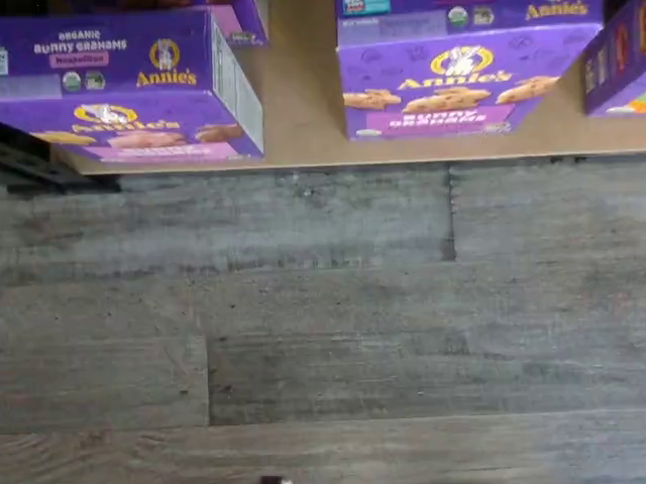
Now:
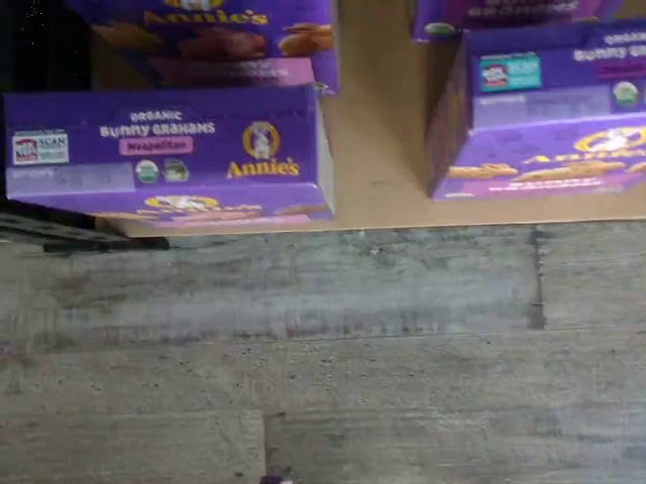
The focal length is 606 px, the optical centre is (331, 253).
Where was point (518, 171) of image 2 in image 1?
[401, 100]
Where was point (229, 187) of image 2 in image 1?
[139, 94]
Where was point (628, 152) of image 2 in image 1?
[481, 77]
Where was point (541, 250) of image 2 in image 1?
[454, 191]
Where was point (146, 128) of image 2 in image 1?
[71, 45]
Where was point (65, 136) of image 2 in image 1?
[5, 53]
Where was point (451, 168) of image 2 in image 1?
[344, 96]
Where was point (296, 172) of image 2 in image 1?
[193, 81]
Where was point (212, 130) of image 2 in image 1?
[124, 46]
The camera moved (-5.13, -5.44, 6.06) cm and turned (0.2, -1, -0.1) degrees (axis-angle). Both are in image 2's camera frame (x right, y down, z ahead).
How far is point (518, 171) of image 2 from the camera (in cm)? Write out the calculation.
Same point in image 1: (401, 100)
Lens distortion: small
With the camera's turn undone = (401, 100) rotated by (-0.2, 1, 0.1) degrees = (412, 102)
Parallax in x = 412 - 518 = -106 px
Pixels from centre = 412 - 331 = 81 px
Depth = (focal length · move right - pixels from centre · move ahead) / parallax = (606 · (-5.13) - 81 · 6.06) / (-106) = (-3108.78 - 490.86) / (-106) = -3599.64 / (-106) = 34.0 cm
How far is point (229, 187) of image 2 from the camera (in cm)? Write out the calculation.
Same point in image 1: (139, 94)
Lens distortion: small
With the camera's turn undone = (139, 94) rotated by (-0.2, 1, 0.1) degrees = (151, 97)
Parallax in y = 97 - 187 = -90 px
Pixels from centre = 97 - 253 = -156 px
Depth = (focal length · move down - pixels from centre · move ahead) / parallax = (606 · (-5.44) - (-156) · 6.06) / (-90) = (-3296.64 - (-945.36)) / (-90) = -2351.28 / (-90) = 26.1 cm
